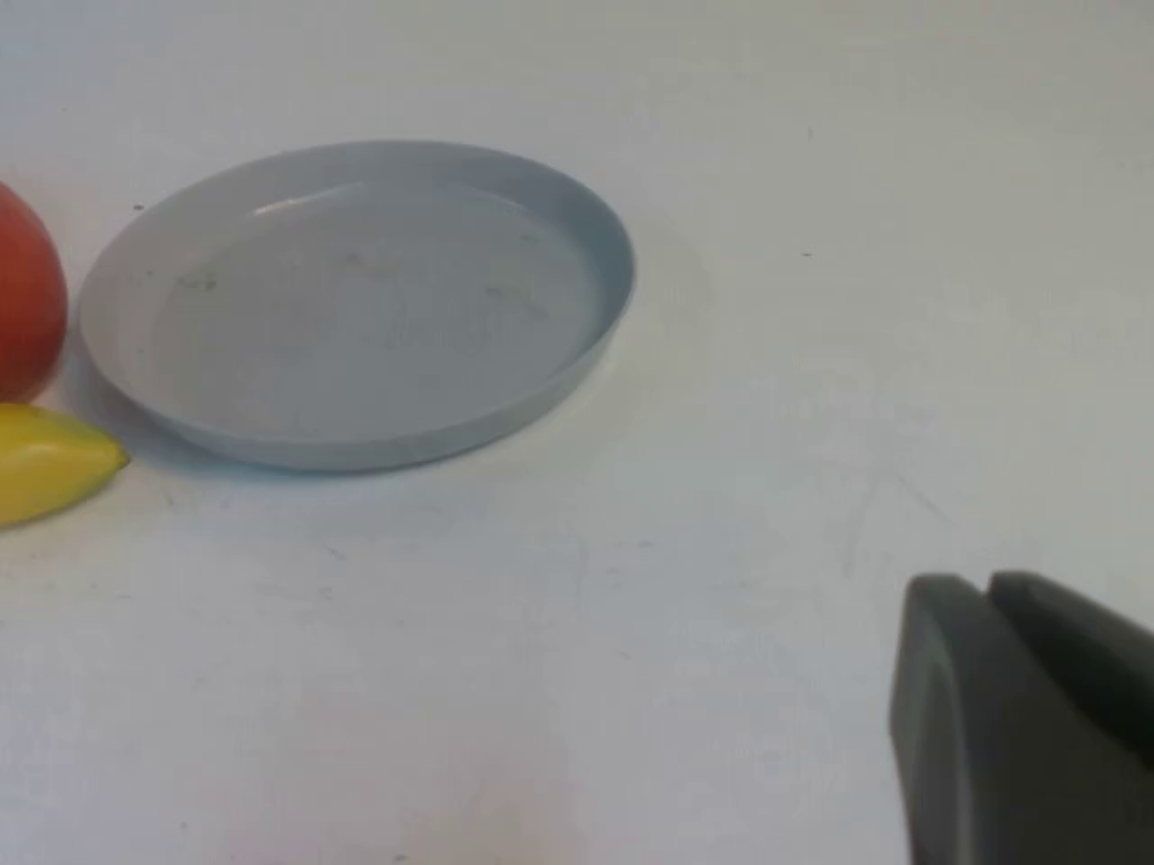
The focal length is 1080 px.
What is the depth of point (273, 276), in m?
0.394
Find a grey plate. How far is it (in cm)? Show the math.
Location: (359, 298)
Edges: (80, 335), (632, 280)
Apparent size = sqrt((632 - 80)^2 + (335 - 280)^2) = 555 px
Real size ≈ 18.2 cm
Distance from the camera = focal length * real size / apparent size = 1080 * 18.2 / 555 = 35.4 cm
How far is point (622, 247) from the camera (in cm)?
38.5
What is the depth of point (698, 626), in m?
0.278
